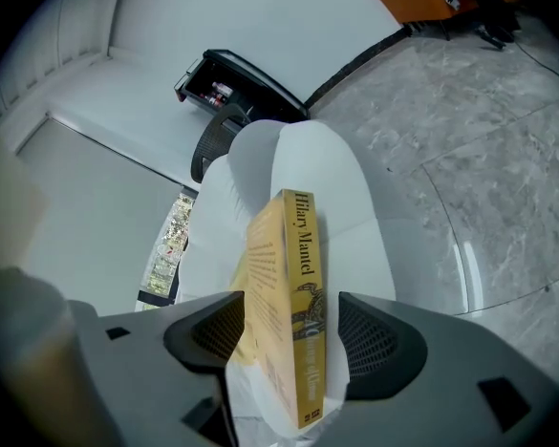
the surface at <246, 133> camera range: 35.2 centimeters
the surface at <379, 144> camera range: 44.5 centimeters
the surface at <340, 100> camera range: 83.9 centimeters
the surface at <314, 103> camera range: 123.6 centimeters
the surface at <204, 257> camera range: 60.3 centimeters
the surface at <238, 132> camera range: 98.5 centimeters
